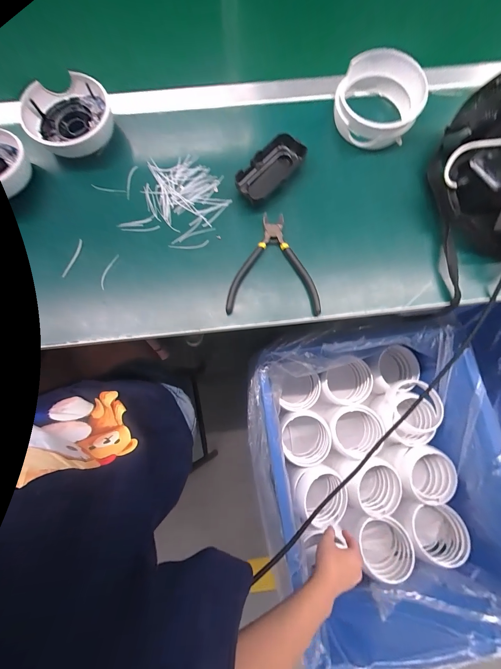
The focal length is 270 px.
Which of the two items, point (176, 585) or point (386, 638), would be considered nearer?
point (176, 585)

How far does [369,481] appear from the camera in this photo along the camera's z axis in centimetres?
63.7

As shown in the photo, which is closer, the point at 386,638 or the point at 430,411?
the point at 386,638

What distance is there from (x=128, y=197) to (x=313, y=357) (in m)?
0.405

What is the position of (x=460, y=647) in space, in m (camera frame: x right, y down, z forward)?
(0.331, 0.494, 0.420)

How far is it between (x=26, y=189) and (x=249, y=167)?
0.327 metres

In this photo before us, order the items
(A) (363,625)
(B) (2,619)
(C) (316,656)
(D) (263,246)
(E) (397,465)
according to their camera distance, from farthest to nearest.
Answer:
(E) (397,465) → (A) (363,625) → (C) (316,656) → (D) (263,246) → (B) (2,619)

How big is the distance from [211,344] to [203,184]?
707mm

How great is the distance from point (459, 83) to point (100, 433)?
777 mm

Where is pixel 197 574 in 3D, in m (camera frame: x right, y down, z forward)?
(-0.044, 0.199, 0.220)

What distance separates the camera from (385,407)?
1.975 feet

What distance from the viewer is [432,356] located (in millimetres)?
570

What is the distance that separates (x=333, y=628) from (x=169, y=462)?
0.426 m

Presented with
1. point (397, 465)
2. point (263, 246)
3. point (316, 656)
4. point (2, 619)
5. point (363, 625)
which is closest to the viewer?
point (2, 619)

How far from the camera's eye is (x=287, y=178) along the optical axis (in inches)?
14.35

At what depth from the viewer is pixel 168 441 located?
429mm

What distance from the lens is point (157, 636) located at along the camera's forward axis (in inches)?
7.41

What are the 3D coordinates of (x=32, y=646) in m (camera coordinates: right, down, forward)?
(-0.146, 0.209, 0.178)

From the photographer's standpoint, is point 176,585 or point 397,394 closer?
point 176,585

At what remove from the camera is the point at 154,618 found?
19.7 cm

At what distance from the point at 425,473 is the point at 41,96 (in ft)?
3.320

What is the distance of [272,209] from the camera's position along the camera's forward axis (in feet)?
1.317

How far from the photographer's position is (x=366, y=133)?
14.86 inches
